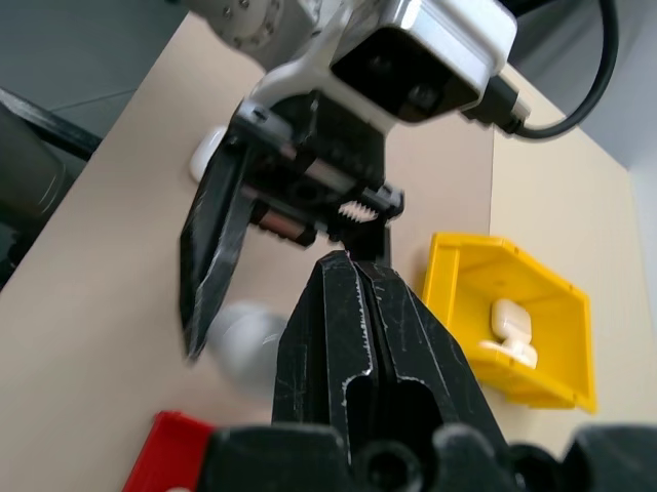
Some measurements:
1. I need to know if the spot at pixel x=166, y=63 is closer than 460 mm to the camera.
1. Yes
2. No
1
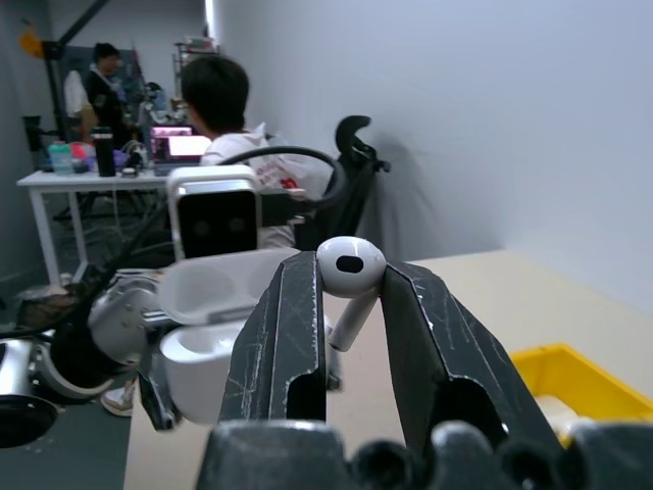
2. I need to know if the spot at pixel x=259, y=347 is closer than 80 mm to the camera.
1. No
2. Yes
2
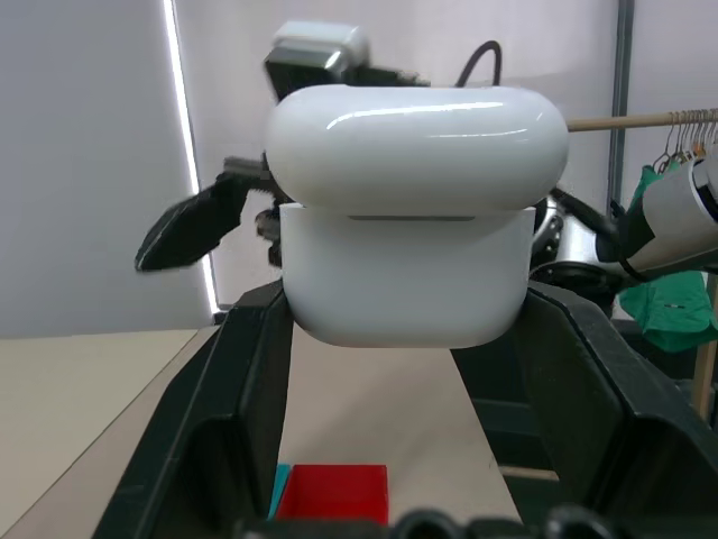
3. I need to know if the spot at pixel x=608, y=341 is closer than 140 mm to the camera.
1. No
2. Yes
2
